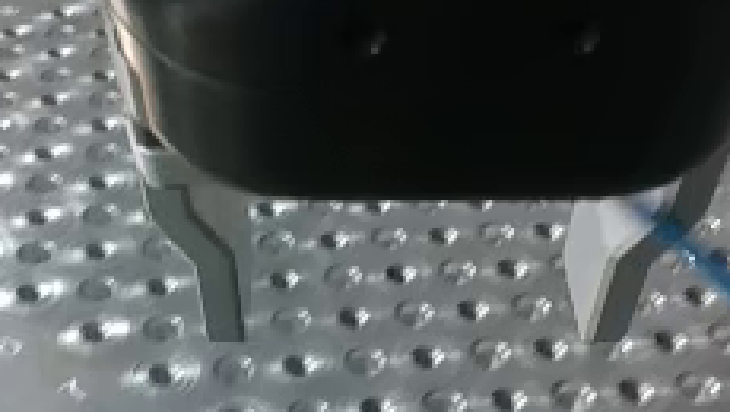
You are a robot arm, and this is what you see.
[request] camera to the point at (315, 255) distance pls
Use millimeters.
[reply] The depth is 234mm.
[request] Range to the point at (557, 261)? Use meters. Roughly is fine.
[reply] The point at (557, 261) sits about 0.24m away.
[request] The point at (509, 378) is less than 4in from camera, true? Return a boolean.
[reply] False
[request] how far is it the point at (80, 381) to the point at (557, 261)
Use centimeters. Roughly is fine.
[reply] 12cm
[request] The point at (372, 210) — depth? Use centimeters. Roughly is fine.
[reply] Estimated at 25cm.
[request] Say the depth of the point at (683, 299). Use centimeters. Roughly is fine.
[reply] 23cm, roughly.
